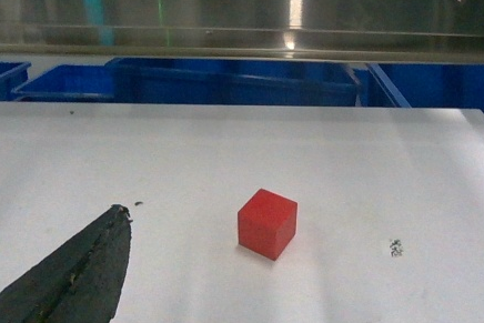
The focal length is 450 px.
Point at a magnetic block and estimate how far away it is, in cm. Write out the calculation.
Pixel: (268, 224)
Endpoints: (253, 251), (279, 195)
Apparent size = √((279 - 253)² + (251 - 195)²) = 62 px
Real size ≈ 4.8 cm
Distance = focal length × real size / apparent size = 450 × 4.8 / 62 = 34.8 cm
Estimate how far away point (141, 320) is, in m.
0.297
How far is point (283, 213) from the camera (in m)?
0.341
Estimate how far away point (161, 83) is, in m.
0.826
